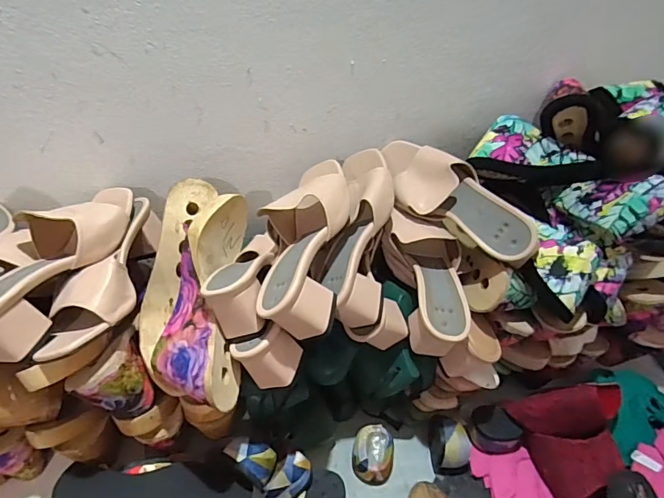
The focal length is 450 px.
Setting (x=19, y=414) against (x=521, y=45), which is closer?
(x=19, y=414)

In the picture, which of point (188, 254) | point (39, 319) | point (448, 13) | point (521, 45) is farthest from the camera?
point (521, 45)

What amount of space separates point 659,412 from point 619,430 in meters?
0.070

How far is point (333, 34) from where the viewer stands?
526 millimetres

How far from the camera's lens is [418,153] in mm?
600

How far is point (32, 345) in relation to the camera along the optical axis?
16.14 inches

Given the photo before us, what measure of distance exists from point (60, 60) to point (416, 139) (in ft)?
1.448

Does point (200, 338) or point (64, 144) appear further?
point (64, 144)

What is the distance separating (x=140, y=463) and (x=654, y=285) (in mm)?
686

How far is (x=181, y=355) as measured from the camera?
1.466ft

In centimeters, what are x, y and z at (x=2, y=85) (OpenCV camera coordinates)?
(-35.7, -17.8, 46.9)

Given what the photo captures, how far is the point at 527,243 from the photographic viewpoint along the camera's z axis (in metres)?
0.512

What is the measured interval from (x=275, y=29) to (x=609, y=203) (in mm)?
445

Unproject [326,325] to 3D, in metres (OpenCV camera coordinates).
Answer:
(-0.006, 0.075, 0.443)

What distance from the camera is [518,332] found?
55.9 cm

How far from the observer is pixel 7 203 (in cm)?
54.9

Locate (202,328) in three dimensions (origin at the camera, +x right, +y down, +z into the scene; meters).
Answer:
(-0.132, 0.081, 0.453)

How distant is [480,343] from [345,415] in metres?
0.205

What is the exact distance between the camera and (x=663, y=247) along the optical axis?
66.2 cm

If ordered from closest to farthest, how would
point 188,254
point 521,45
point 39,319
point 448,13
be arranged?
point 39,319 < point 188,254 < point 448,13 < point 521,45

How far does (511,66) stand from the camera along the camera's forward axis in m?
0.623

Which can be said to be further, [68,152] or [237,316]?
[68,152]

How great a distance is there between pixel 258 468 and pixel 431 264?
31.9 centimetres
